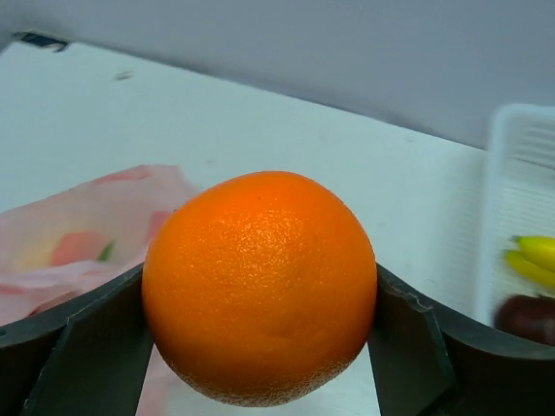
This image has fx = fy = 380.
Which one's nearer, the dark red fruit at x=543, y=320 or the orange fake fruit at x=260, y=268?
orange fake fruit
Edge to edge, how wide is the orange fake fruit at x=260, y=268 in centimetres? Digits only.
7.0
